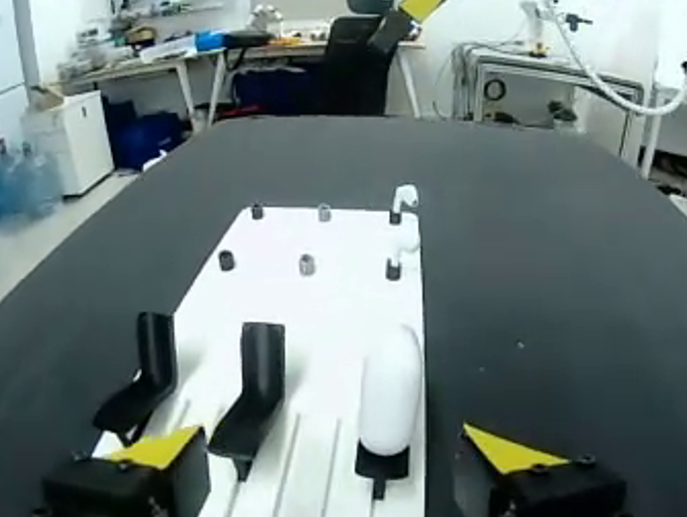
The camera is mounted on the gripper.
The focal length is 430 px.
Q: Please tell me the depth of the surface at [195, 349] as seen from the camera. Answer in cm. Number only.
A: 23.9
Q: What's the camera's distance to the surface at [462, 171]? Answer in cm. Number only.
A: 49.5
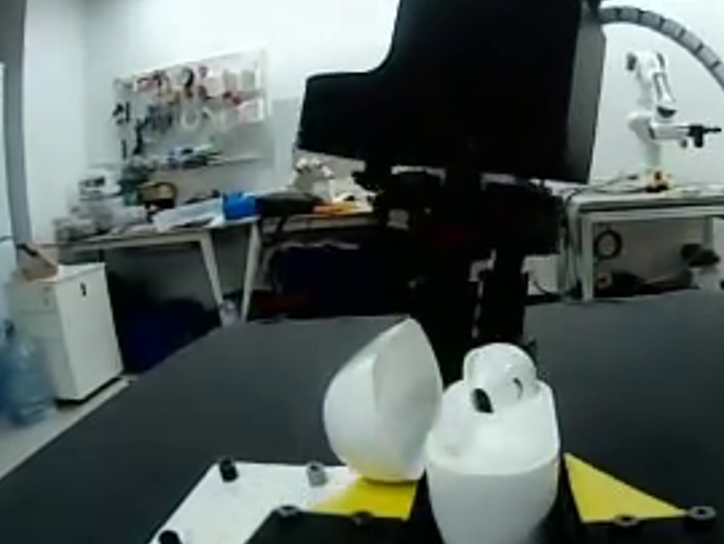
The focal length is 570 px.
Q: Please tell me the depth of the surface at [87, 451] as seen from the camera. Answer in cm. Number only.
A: 40.5
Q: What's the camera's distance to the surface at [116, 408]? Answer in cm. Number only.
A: 49.3
